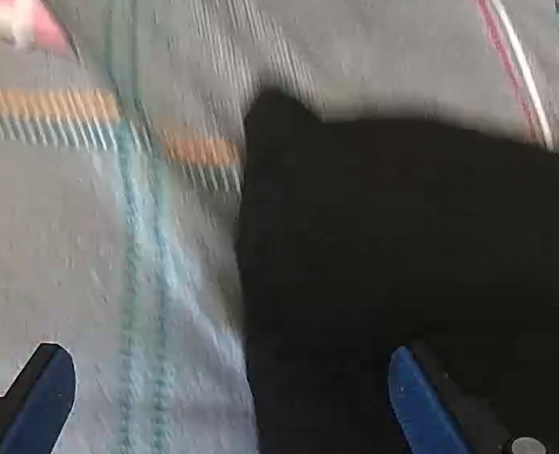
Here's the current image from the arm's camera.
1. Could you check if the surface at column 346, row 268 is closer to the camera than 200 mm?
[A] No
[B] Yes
B
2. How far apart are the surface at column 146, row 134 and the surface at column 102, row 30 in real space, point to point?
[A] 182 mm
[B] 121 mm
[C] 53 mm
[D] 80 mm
C
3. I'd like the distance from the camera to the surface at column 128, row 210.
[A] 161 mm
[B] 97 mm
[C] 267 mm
A
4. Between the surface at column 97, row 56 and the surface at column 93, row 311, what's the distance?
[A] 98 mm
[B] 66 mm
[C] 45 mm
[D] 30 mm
A
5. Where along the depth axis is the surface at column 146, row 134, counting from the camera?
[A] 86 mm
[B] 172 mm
B
